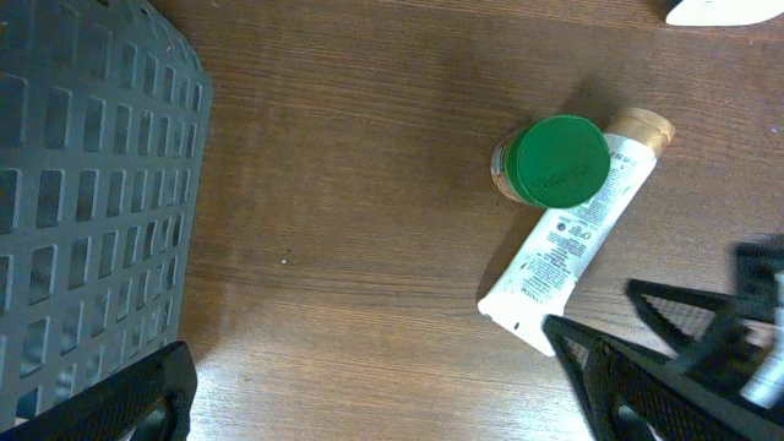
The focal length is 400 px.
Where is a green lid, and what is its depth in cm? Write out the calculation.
Location: (559, 153)
Opposite edges: (510, 179), (607, 146)
Size in the image = √((607 - 510)² + (179 - 146)²) = 102 px
Physical size ≈ 6.9 cm
Depth = focal length × physical size / size in the image = 400 × 6.9 / 102 = 27.1 cm
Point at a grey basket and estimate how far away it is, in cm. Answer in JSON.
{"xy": [107, 87], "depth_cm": 20.9}
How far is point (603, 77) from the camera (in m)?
0.351
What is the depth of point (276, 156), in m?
0.364
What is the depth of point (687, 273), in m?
0.366
